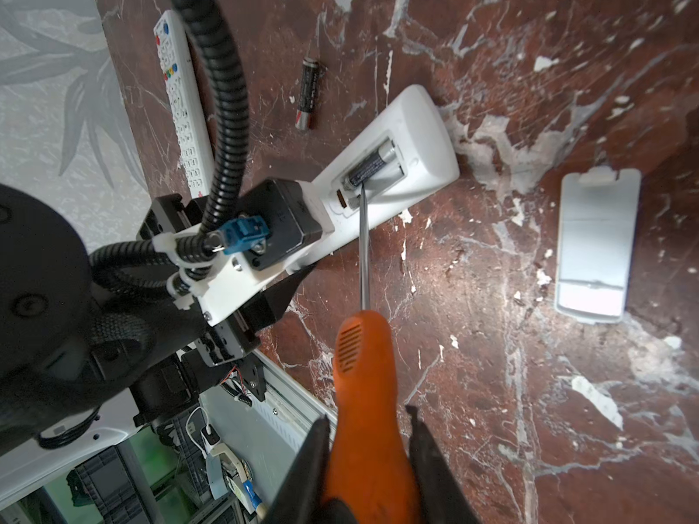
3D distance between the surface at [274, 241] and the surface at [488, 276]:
11 cm
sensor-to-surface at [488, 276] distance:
16 cm
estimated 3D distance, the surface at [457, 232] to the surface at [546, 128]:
6 cm
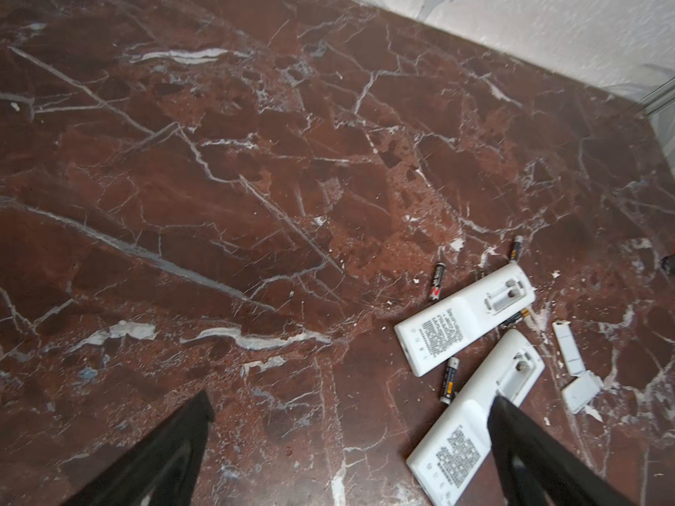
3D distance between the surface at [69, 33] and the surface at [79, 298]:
26 cm
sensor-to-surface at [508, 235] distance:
37 cm
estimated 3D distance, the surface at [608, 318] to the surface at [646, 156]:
40 cm
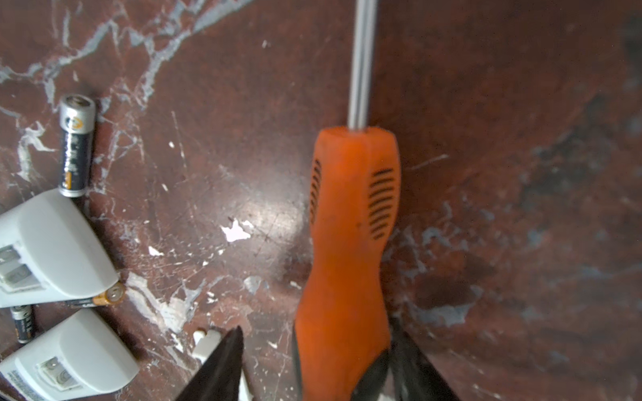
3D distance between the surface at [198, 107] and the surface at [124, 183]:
5 cm
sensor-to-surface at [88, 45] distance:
9 cm
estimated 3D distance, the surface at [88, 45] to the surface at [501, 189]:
14 cm
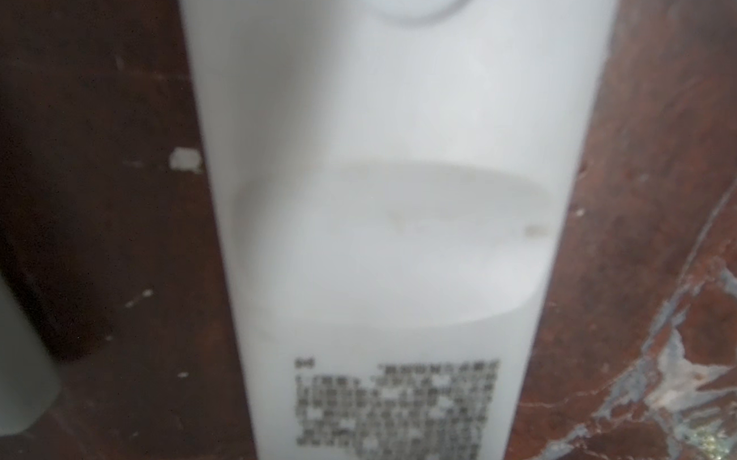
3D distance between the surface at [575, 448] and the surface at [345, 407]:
7 cm
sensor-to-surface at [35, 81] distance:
6 cm
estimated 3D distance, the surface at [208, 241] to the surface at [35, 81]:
3 cm
